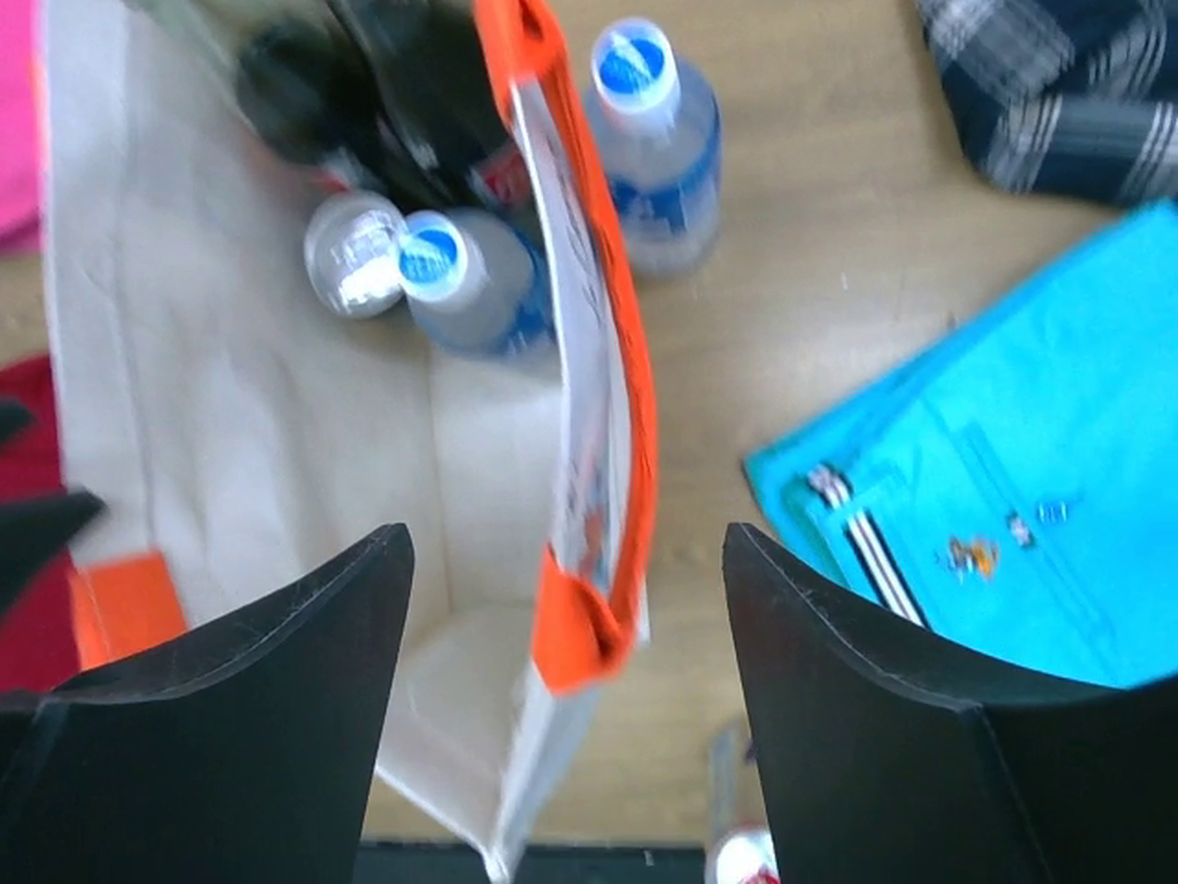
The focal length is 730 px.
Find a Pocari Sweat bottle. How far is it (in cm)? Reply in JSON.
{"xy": [472, 271], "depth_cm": 27.3}
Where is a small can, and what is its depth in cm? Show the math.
Position in the image: (350, 247)
Edges: (354, 192), (354, 317)
Apparent size = 317 - 192 = 125 px
Physical size ≈ 5.8 cm
Distance from the camera = focal length * physical size / apparent size = 730 * 5.8 / 125 = 33.9 cm
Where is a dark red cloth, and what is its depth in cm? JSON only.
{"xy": [39, 652], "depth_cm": 49.4}
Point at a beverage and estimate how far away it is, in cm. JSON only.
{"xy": [424, 50], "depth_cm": 24.7}
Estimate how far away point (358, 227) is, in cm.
33.7
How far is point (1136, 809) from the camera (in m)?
0.041
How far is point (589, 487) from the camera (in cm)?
23.5
